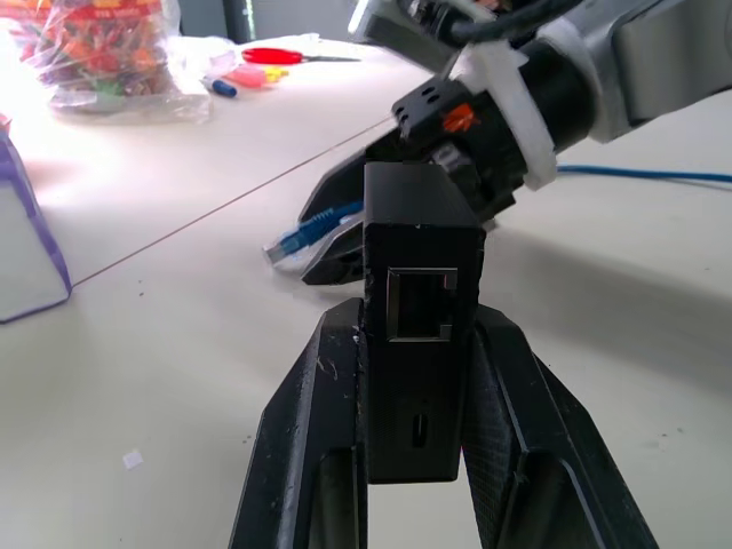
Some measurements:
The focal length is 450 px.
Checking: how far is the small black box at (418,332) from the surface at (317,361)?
~0.8 in
